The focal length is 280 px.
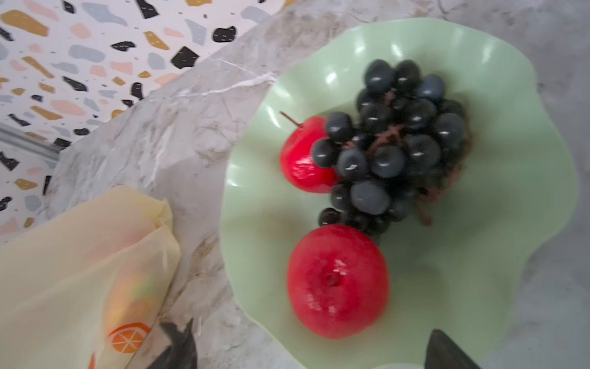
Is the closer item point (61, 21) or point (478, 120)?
point (478, 120)

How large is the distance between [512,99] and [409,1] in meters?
0.19

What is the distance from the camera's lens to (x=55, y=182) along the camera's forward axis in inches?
27.37

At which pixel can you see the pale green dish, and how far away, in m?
[520,199], 0.140 m

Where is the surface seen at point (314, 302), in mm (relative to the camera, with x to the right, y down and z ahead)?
(11, 58, 143)

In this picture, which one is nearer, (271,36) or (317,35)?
(317,35)

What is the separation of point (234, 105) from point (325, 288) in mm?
311

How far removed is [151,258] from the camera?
1.028 feet

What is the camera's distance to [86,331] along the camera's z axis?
0.26m

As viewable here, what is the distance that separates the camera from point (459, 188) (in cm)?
18.7

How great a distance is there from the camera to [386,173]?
15.0 centimetres

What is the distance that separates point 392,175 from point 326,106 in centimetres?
11.8

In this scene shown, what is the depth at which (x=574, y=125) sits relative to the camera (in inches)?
6.62

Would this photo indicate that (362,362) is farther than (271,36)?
No

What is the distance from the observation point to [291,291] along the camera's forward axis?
154 mm

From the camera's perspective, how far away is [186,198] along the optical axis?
382mm

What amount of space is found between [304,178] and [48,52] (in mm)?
596

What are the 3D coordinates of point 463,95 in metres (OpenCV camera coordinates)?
(0.110, -0.054, 0.174)
